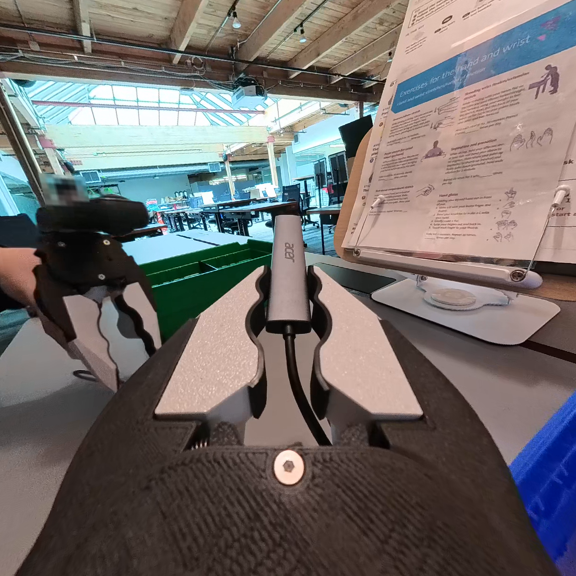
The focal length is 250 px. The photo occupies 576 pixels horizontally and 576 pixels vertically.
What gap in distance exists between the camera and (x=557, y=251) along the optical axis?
0.235 meters

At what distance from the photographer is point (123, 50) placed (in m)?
4.083

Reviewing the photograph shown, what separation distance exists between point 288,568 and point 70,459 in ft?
1.009

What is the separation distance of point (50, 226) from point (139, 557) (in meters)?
0.301

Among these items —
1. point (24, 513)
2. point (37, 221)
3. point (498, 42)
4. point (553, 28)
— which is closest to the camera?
point (24, 513)

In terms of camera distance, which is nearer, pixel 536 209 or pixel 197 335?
pixel 197 335

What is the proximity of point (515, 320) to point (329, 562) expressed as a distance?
1.415 ft

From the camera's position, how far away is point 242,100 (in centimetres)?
483.1

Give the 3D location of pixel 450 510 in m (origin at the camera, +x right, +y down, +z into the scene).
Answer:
(0.028, 0.039, 0.043)

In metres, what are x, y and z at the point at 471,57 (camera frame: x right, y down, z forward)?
(0.233, -0.292, 0.325)

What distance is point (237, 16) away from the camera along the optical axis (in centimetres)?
390.2

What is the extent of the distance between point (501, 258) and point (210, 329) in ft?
0.999

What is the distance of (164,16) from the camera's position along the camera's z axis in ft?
12.154

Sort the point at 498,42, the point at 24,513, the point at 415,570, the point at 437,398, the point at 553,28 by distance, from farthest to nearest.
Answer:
the point at 498,42 > the point at 553,28 > the point at 24,513 > the point at 437,398 > the point at 415,570

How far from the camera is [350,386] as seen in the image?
0.226ft

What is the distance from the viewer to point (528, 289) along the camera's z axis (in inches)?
9.83

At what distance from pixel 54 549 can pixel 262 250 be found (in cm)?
59.1

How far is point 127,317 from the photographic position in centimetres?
29.5

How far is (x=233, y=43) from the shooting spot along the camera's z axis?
181.28 inches

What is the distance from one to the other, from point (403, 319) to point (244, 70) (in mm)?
6392

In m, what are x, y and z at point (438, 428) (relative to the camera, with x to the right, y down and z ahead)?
(0.036, 0.034, 0.060)

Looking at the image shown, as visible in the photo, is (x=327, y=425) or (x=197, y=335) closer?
(x=197, y=335)

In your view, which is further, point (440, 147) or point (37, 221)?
point (440, 147)
